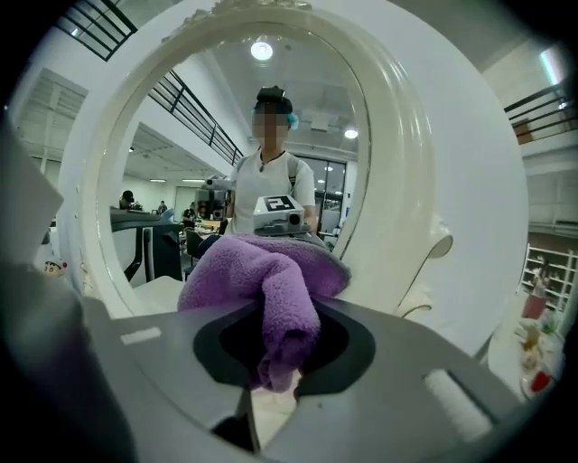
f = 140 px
The distance from the surface at (349, 197) to the bunched cloth @ (263, 270) is 675.2 centimeters.
Of the surface at (349, 194) and the surface at (265, 304), the lower depth value goes to the surface at (265, 304).
Comparing how far the surface at (349, 197) and the bunched cloth @ (263, 270) are from the camera, the farther is the surface at (349, 197).
